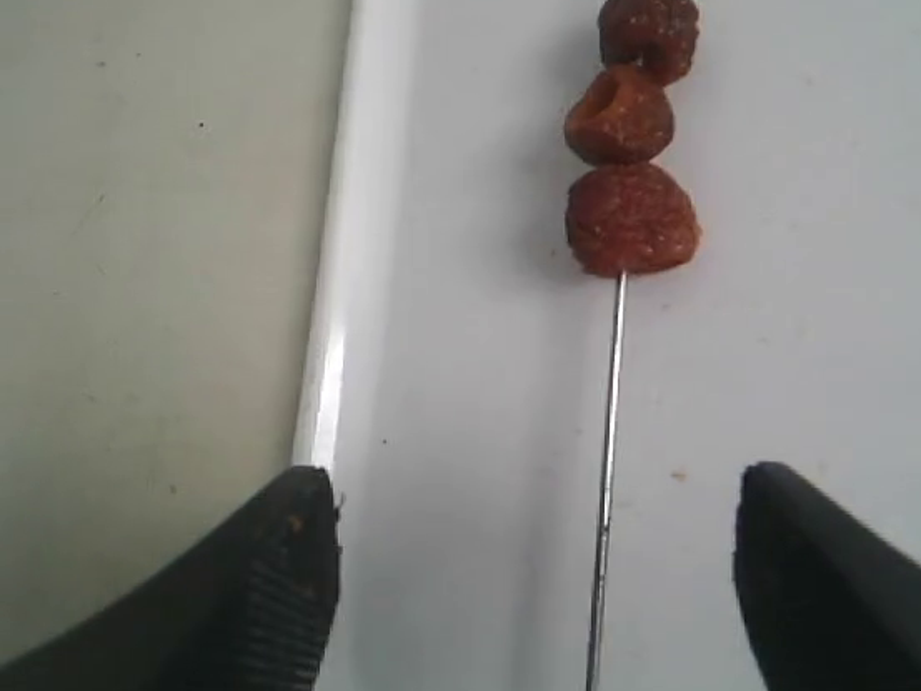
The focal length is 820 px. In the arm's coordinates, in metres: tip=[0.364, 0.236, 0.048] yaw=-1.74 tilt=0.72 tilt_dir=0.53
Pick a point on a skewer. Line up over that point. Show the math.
Skewer: at (605, 515)
Where the gripper would land: (685, 500)
Gap right in the picture ≈ -0.019 m
Gap up in the picture ≈ -0.004 m
Picture right, in the arm's axes = (cos(yaw), sin(yaw)) = (cos(-1.74), sin(-1.74)) = (-0.168, -0.986)
Picture up, in the arm's axes = (-sin(yaw), cos(yaw)) = (0.986, -0.168)
Move = gap right × picture right + gap up × picture up = -0.019 × (-0.168, -0.986) + (-0.004) × (0.986, -0.168) = (-0.001, 0.019) m
New position = tip + move = (0.364, 0.236) + (-0.001, 0.019) = (0.363, 0.255) m
Distance to move = √((-0.001)² + 0.019²) = 0.019 m
Lined up already (within 0.02 m)? 0.019 < 0.02, so yes
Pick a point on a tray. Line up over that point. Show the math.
Tray: at (860, 328)
Where the gripper would land: (685, 500)
Gap right in the picture ≈ 0.036 m
Gap up in the picture ≈ 0.037 m
Picture right, in the arm's axes = (cos(yaw), sin(yaw)) = (cos(-1.74), sin(-1.74)) = (-0.168, -0.986)
Picture up, in the arm's axes = (-sin(yaw), cos(yaw)) = (0.986, -0.168)
Move = gap right × picture right + gap up × picture up = 0.036 × (-0.168, -0.986) + 0.037 × (0.986, -0.168) = (0.030, -0.042) m
New position = tip + move = (0.364, 0.236) + (0.030, -0.042) = (0.394, 0.194) m
Distance to move = √(0.030² + (-0.042)²) = 0.052 m
Lined up already (within 0.02 m)? 0.052 ≥ 0.02, so no
